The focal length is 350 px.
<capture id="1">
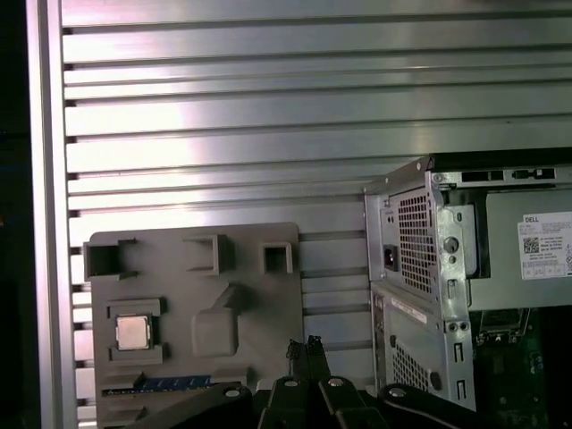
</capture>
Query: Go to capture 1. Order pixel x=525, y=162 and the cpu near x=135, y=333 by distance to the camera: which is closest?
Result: pixel x=525, y=162
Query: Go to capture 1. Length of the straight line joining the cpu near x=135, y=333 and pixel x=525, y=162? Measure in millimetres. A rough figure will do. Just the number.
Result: 363
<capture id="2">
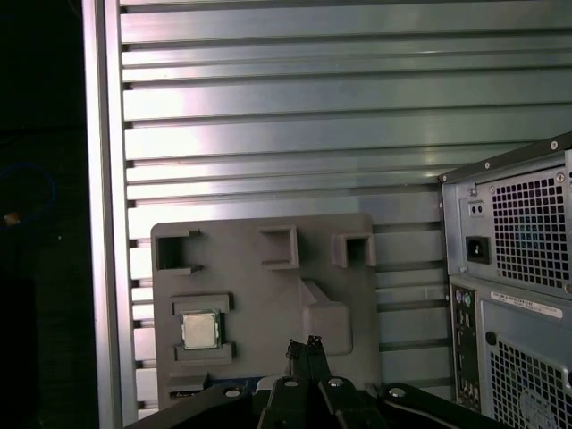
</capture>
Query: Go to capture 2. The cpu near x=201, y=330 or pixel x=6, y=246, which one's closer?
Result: cpu near x=201, y=330
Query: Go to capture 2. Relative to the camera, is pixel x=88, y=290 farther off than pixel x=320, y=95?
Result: Yes.
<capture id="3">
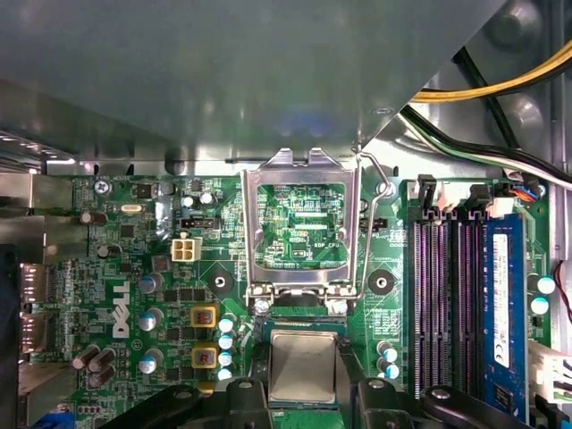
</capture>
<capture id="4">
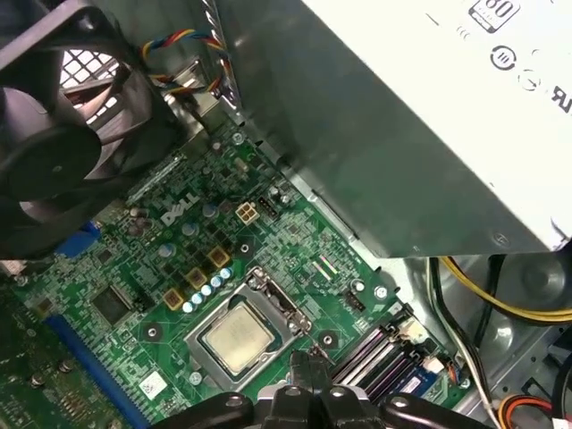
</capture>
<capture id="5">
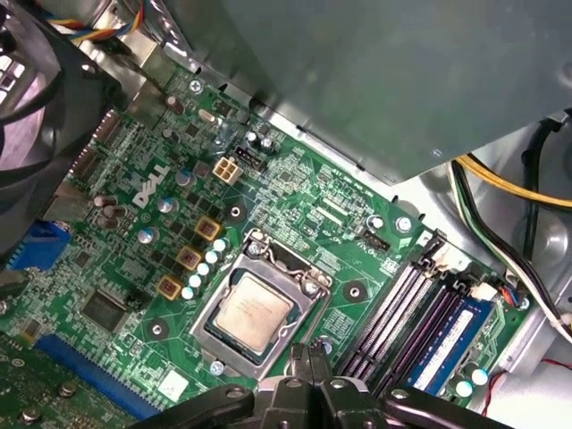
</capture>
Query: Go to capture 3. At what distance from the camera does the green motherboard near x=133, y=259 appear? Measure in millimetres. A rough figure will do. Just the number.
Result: 165
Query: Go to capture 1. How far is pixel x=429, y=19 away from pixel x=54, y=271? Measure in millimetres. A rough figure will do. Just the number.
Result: 500
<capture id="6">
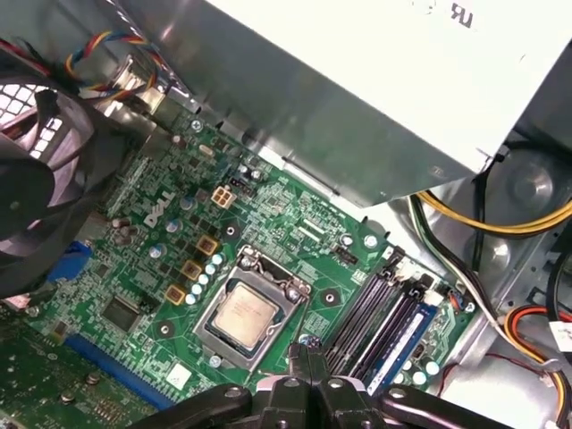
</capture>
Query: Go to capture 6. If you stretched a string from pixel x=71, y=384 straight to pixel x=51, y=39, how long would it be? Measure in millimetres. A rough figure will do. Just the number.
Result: 169
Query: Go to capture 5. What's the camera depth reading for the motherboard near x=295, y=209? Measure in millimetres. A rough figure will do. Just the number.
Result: 188
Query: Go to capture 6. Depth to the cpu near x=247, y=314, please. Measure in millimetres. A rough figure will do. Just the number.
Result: 217
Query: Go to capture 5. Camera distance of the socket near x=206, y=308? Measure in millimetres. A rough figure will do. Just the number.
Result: 182
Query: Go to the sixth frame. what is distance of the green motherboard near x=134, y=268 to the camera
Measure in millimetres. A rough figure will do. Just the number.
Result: 227
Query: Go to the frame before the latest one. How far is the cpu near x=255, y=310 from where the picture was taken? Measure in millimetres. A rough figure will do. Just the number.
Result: 181
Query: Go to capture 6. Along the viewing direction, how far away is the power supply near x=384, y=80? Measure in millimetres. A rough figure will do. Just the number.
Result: 82
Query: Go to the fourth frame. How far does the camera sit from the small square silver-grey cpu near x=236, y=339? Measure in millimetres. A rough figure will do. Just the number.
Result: 209
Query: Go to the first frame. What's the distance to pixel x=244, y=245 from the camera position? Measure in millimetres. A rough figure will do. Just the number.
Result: 375
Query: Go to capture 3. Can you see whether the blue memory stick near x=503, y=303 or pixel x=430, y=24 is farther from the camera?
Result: blue memory stick near x=503, y=303
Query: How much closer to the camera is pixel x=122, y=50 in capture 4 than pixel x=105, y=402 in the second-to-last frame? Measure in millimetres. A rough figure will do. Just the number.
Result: 63
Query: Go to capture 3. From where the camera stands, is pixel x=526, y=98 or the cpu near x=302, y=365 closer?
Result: cpu near x=302, y=365
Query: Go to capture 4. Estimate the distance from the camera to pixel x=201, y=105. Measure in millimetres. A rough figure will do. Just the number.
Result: 202
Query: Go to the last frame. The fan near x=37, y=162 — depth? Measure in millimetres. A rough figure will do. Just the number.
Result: 130
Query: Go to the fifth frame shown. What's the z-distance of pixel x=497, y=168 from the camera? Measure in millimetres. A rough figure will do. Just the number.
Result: 195
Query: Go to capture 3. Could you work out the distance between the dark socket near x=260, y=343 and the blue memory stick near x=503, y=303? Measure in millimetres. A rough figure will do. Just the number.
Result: 104
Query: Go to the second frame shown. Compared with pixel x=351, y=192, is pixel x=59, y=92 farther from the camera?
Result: Yes.
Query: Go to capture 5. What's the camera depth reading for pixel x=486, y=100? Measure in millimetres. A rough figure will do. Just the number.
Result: 80
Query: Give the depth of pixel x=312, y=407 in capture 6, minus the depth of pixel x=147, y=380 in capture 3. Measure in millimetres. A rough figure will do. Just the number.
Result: -54
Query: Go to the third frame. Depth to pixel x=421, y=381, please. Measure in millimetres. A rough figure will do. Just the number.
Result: 160
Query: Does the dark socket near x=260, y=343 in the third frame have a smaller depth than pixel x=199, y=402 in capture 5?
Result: No.
